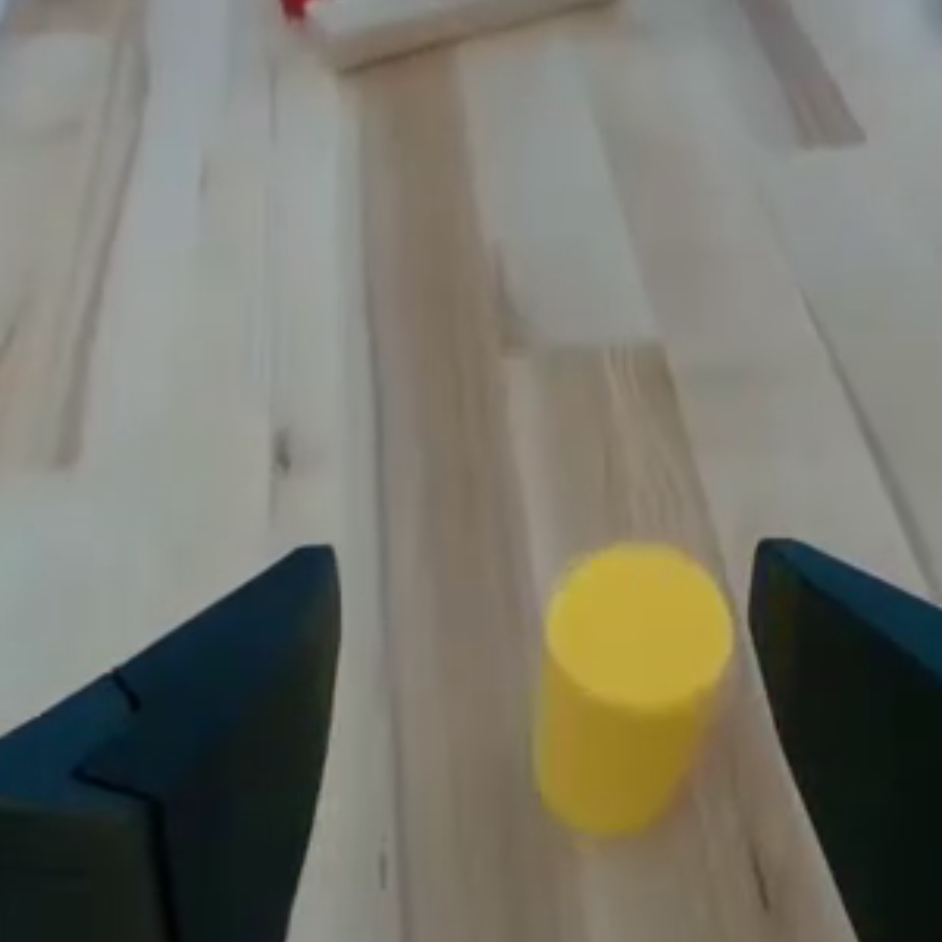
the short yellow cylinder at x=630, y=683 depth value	15.1 centimetres
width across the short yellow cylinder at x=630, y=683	2.7 centimetres
